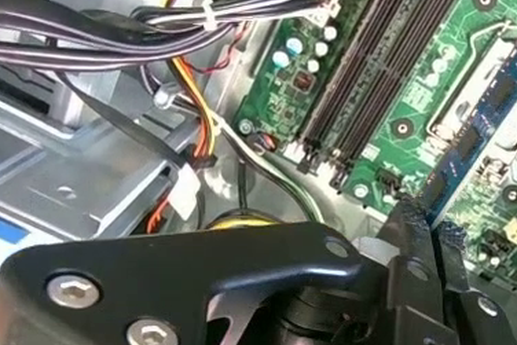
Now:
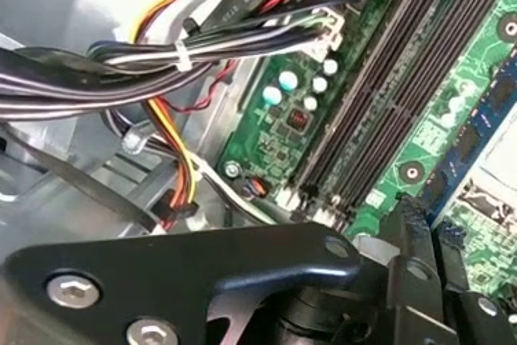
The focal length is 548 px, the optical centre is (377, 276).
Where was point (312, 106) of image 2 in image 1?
[315, 68]
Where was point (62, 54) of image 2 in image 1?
[112, 15]
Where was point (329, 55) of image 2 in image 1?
[329, 22]
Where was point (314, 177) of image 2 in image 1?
[317, 133]
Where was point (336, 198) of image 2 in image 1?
[336, 151]
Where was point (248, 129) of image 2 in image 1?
[259, 91]
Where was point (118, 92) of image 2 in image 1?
[156, 48]
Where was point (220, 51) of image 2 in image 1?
[240, 13]
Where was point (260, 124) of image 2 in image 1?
[270, 86]
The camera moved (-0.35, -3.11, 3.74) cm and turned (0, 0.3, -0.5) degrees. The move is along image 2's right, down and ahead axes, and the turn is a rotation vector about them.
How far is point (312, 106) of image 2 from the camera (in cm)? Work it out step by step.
In image 1: (315, 68)
Lens distortion: small
Without the rotation = (315, 68) rotated by (0, -0.3, 0.5) degrees = (314, 67)
Disparity in y = 67 - 106 = -39 px
Pixels from centre = 67 - 276 = -209 px
Depth = (focal length * move down - pixels from centre * move ahead) / disparity = (548 * (-3.11) - (-209) * 3.74) / (-39) = (-1704.28 - (-781.66)) / (-39) = -922.62 / (-39) = 23.7 cm
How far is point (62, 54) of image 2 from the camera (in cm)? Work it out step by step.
In image 1: (112, 15)
Lens distortion: small
Without the rotation = (112, 15) rotated by (0, -0.3, 0.5) degrees = (111, 12)
Disparity in x = 111 - 62 = 49 px
Pixels from centre = 111 - 377 = -266 px
Depth = (focal length * move right - pixels from centre * move ahead) / disparity = (548 * (-0.35) - (-266) * 3.74) / 49 = (-191.8 - (-994.84)) / 49 = 803.04 / 49 = 16.4 cm
